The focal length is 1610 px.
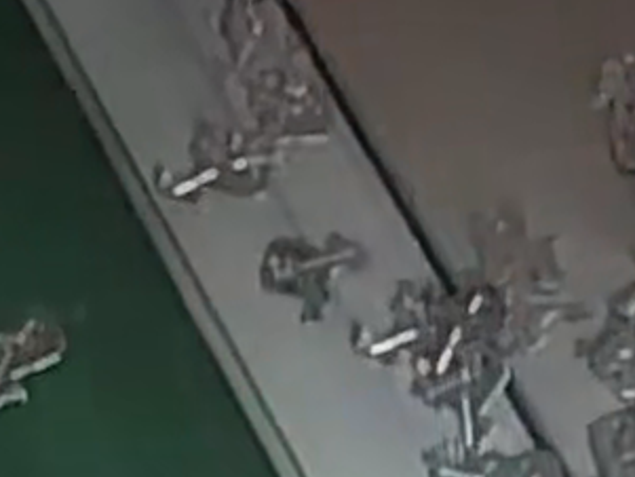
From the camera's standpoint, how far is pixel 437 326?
0.357 meters

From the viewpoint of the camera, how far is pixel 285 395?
360mm

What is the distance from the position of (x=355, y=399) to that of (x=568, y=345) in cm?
4.9

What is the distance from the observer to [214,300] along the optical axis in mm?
364

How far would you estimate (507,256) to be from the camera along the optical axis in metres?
0.357

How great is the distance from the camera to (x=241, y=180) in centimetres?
37.1

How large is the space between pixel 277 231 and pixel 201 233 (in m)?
0.017

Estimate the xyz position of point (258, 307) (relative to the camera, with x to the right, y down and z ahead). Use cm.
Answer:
(-1.3, 1.5, 36.4)

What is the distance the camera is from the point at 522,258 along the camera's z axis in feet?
1.164

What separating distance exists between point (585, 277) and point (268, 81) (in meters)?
0.087

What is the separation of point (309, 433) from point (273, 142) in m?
0.067

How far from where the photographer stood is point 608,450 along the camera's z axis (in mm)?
345

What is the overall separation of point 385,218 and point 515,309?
37 mm

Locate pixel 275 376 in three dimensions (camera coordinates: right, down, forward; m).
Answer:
(-0.009, 0.031, 0.361)

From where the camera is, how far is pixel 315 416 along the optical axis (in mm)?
359

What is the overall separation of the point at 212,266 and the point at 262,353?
0.074 feet

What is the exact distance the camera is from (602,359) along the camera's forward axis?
349 mm

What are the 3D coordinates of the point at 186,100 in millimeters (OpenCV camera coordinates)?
(-30, -32, 378)
